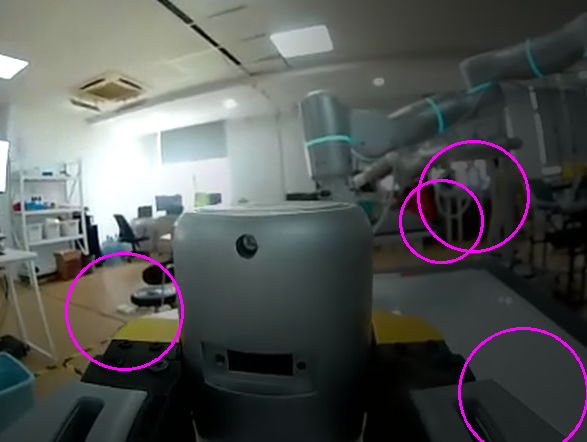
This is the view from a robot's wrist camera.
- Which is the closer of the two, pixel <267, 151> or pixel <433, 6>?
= pixel <433, 6>
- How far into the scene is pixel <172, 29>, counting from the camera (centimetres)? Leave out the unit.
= 248
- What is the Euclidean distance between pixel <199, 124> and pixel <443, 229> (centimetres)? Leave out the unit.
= 433
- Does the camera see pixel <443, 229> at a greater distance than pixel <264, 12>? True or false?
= true
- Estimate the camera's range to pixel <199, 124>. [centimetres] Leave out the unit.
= 525
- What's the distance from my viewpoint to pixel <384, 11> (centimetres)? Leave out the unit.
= 251
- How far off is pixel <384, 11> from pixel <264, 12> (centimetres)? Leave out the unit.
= 118
